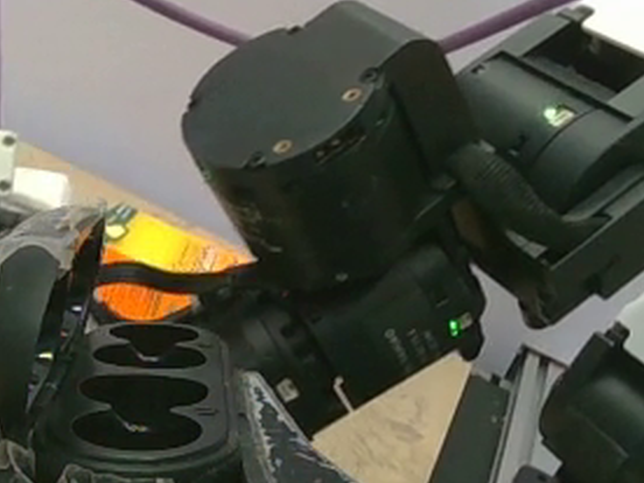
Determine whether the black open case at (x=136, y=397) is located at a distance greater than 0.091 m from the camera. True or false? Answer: True
